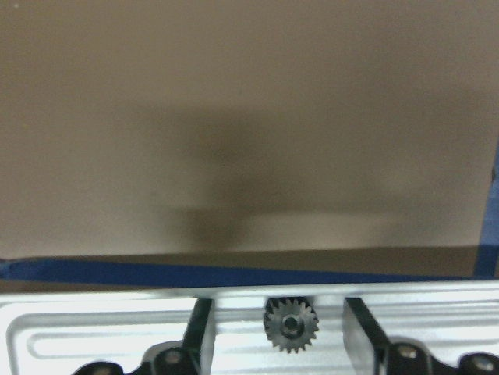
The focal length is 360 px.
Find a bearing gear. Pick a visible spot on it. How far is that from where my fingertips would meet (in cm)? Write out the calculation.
Where the fingertips would meet: at (277, 318), depth ~ 16.0 cm
Bearing gear: at (290, 318), depth ~ 14.4 cm
Ahead = object depth - fingertip depth = 14.4 - 16.0 = -1.6 cm
Right of the fingertips ~ 0.4 cm
Down from the fingertips ~ -0.6 cm
Straight-line distance = sqrt(ahead**2 + right**2 + down**2) = sqrt((-1.6)**2 + 0.4**2 + (-0.6)**2) = 1.8 cm
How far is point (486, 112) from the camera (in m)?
0.145
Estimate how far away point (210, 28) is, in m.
0.135
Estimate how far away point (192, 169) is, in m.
0.143
